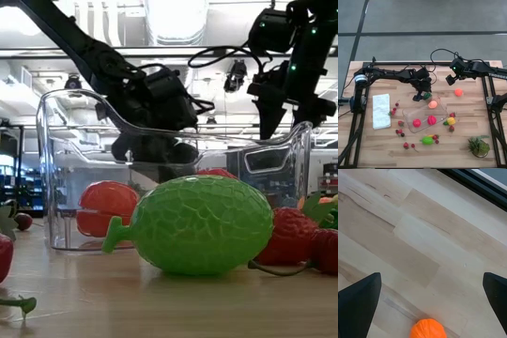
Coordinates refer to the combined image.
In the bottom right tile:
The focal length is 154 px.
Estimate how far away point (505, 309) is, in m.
0.087
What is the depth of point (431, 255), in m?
0.249
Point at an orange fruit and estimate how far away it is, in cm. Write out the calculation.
Position in the image: (427, 328)
Edge pixels: (411, 327), (444, 327)
Size in pixels = 444 - 411 = 33 px
Actual size ≈ 4.6 cm
Depth = focal length * actual size / size in pixels = 154 * 4.6 / 33 = 21.5 cm
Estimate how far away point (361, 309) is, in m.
0.076
